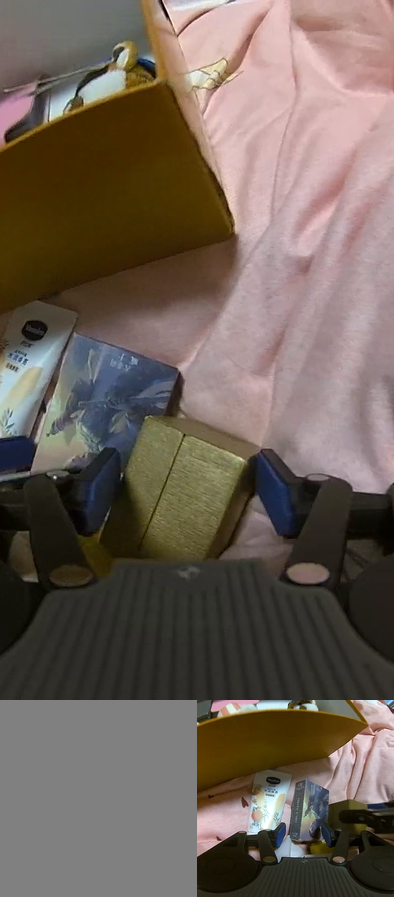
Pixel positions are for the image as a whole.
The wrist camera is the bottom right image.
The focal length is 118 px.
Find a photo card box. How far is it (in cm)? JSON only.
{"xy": [309, 810], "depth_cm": 16.0}
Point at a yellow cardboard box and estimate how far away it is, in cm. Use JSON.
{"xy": [265, 743], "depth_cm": 10.5}
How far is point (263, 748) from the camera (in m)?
0.112
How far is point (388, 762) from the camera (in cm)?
18.4
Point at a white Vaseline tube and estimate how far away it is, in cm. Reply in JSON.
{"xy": [268, 802], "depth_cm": 15.1}
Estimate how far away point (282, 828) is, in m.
0.124
